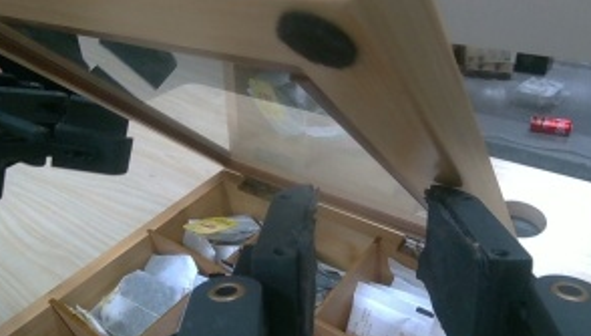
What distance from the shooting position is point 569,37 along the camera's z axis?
1.36 meters

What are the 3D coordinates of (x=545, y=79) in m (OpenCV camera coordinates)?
(1.152, -0.408, 1.938)

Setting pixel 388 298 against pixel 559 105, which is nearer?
pixel 388 298

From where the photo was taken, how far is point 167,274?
278mm

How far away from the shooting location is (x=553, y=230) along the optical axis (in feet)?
1.14

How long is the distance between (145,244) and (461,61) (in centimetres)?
209.7

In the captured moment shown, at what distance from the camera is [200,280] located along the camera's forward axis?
0.25 metres

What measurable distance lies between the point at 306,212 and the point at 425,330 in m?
0.17

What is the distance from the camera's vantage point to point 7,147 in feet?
0.76

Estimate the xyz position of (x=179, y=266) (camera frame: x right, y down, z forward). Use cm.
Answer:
(-7.1, 6.2, 27.6)

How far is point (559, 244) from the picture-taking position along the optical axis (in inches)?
13.20

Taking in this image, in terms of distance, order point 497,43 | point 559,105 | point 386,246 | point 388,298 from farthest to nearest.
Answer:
point 559,105 → point 497,43 → point 386,246 → point 388,298

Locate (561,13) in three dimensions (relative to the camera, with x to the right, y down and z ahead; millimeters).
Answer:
(844, -491, 1336)

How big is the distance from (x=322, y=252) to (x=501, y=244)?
0.24 m

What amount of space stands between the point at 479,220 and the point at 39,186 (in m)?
0.55

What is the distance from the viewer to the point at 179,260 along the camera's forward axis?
0.28 metres

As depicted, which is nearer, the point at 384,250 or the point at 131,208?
the point at 384,250

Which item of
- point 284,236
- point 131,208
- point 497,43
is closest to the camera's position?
point 284,236

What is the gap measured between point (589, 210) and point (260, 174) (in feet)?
0.95

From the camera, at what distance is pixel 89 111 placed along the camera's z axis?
1.088 ft

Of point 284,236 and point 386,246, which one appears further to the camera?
point 386,246

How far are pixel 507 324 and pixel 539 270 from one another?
0.30 metres

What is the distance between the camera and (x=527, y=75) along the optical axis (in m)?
2.02
